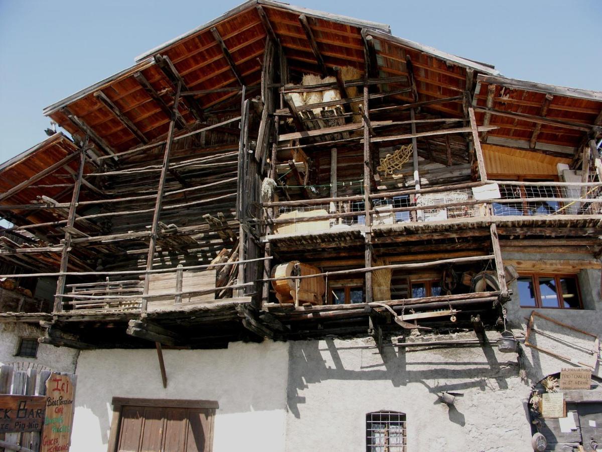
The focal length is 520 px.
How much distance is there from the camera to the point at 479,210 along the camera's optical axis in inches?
510

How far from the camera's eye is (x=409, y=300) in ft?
36.5

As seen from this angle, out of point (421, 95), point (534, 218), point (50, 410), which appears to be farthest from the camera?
point (421, 95)

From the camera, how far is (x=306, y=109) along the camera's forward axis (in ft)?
46.8

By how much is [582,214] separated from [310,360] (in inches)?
295

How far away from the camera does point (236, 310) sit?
456 inches

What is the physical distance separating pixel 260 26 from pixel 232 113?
9.60 feet

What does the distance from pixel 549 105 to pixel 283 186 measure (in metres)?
7.13

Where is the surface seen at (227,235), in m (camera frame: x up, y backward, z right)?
(-0.26, -14.33, -2.04)

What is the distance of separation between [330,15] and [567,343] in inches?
382

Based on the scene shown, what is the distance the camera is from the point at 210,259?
49.0ft

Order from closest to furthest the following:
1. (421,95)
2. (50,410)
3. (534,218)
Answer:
(50,410) → (534,218) → (421,95)

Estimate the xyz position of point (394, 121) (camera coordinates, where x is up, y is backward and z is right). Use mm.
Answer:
(3074, -15148, 2735)

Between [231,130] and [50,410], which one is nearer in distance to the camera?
[50,410]

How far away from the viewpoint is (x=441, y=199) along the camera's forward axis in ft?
44.7

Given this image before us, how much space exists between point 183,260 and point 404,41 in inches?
337

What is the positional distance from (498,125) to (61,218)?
44.0 feet

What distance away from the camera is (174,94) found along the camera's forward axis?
1581 centimetres

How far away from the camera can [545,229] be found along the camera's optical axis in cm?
1159

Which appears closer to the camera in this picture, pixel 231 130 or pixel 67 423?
pixel 67 423

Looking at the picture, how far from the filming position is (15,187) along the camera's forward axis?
1525cm

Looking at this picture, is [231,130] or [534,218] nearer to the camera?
[534,218]

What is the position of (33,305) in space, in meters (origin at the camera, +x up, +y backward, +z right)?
(-2.39, -15.56, -8.06)
